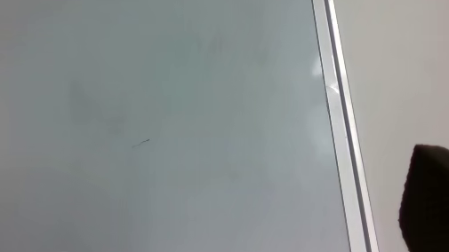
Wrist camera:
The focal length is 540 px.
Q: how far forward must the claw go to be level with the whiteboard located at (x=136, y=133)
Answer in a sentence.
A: Along where the gripper points, the separation between its tips and the whiteboard located at (x=136, y=133) is 26.7cm.
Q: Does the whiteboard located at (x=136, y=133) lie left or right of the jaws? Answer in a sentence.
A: Compared with the jaws, the whiteboard located at (x=136, y=133) is off to the left.
